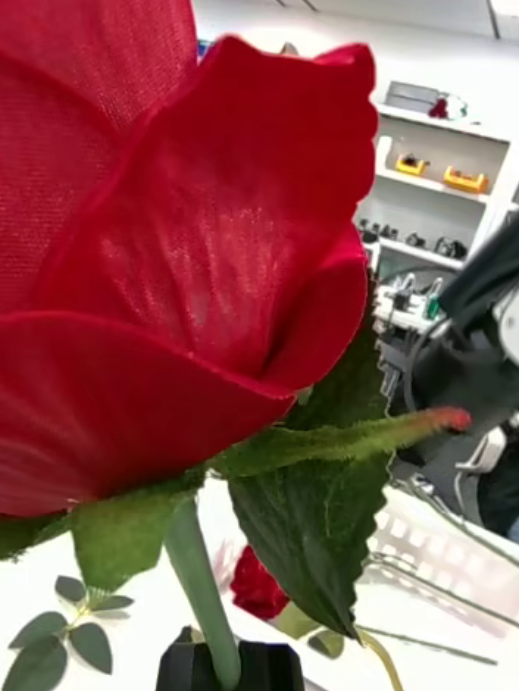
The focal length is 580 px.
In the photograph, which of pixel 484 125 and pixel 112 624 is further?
pixel 484 125

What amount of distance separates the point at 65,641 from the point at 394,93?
6010mm

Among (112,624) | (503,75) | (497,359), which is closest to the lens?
(497,359)

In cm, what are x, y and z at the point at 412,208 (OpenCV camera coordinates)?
(142.4, -128.2, 551.7)

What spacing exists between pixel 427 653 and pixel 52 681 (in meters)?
0.403

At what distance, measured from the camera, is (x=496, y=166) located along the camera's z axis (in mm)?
5324

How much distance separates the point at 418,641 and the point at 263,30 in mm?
6551

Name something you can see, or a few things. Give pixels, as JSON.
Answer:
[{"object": "red flower", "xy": [108, 240]}]

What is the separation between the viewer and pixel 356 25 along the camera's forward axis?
5.847 meters

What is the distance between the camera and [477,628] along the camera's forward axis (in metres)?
0.699

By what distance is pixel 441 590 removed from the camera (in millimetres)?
713

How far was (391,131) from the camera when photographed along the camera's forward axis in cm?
561.9

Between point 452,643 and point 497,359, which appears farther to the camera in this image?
point 452,643

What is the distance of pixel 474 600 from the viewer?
2.347 ft

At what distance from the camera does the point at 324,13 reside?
19.407 ft

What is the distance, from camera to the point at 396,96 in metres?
5.683

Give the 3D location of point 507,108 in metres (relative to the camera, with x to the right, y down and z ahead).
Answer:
(2.241, -2.146, 5.381)

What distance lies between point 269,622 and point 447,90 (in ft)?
19.344
